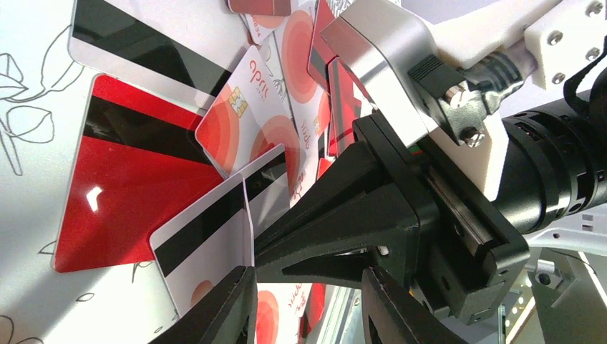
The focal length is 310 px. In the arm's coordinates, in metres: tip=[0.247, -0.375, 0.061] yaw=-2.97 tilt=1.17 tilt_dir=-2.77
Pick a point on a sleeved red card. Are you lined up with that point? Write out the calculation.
Sleeved red card: at (144, 170)
Where the gripper would land if lowered vertically: (181, 250)
Error right in the image ≈ -0.010 m
Error up in the image ≈ 0.033 m
Image right, in the arm's axes = (cos(yaw), sin(yaw)) = (cos(-2.97), sin(-2.97)) = (-0.985, -0.171)
Image up, in the arm's axes = (-sin(yaw), cos(yaw)) = (0.171, -0.985)
Move = error right × image right + error up × image up = -0.010 × (-0.985, -0.171) + 0.033 × (0.171, -0.985) = (0.015, -0.031) m
Target = tip + move = (0.247, -0.375) + (0.015, -0.031) = (0.262, -0.406) m
Distance to move = √(0.015² + (-0.031)²) = 0.034 m
Lined up (within 0.02 m)? 0.034 ≥ 0.02, so no
